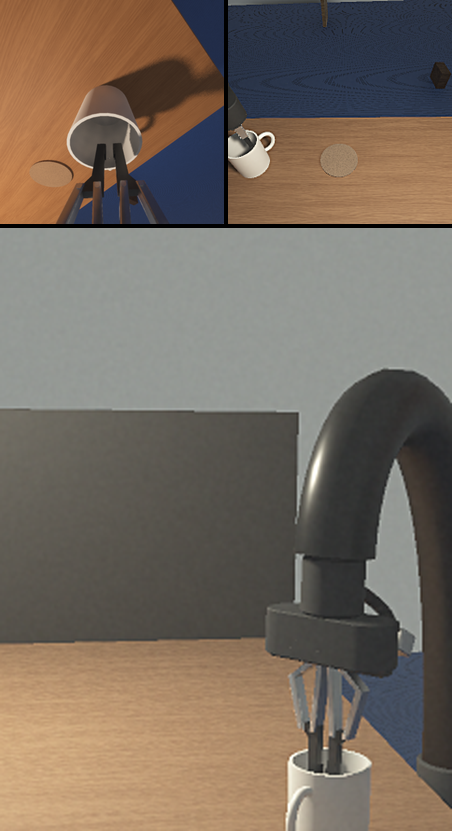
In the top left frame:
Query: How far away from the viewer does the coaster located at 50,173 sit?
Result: The coaster located at 50,173 sits about 0.286 m away.
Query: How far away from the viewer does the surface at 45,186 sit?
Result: The surface at 45,186 sits about 0.316 m away.
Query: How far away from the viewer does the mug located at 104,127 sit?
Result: The mug located at 104,127 sits about 0.219 m away.
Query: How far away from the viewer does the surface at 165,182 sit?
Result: The surface at 165,182 sits about 1.931 m away.
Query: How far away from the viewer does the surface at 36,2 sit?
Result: The surface at 36,2 sits about 0.141 m away.
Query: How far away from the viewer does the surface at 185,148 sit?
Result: The surface at 185,148 sits about 1.574 m away.
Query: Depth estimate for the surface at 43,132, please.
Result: Estimated at 0.233 m.
